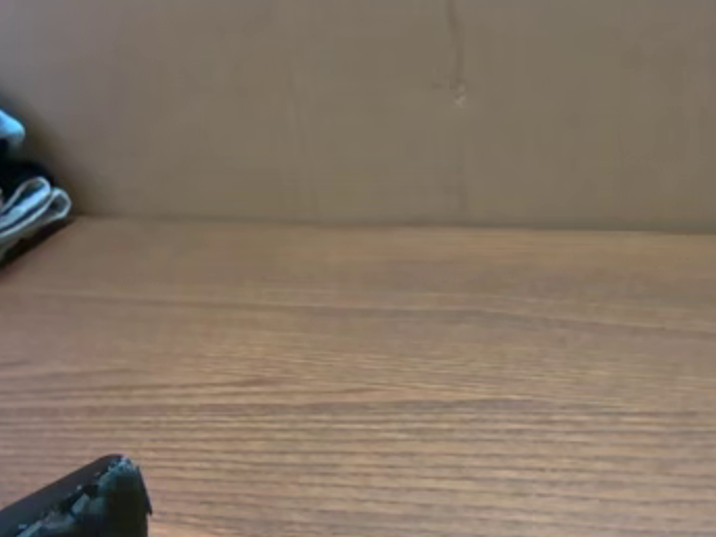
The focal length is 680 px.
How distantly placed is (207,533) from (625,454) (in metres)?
0.216

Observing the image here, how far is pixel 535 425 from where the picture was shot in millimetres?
380

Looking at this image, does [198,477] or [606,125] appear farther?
[606,125]

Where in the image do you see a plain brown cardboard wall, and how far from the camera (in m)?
[633, 42], 0.509 m

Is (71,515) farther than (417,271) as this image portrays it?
No

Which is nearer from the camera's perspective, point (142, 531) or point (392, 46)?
point (142, 531)

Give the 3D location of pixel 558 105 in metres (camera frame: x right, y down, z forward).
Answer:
(0.172, -0.140, 0.555)

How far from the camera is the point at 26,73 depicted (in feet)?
2.319

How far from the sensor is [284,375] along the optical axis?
1.504ft

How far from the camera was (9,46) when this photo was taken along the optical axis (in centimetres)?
69.6

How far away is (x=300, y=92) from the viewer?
623 mm

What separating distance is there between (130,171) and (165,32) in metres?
0.162

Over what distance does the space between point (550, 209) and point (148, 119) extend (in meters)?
0.399

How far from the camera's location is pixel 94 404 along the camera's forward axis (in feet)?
1.506

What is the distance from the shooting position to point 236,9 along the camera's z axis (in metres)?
0.599

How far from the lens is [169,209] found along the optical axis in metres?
0.742

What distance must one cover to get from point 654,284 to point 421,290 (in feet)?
0.603

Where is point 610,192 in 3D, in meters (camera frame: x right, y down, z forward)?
(0.228, -0.068, 0.581)
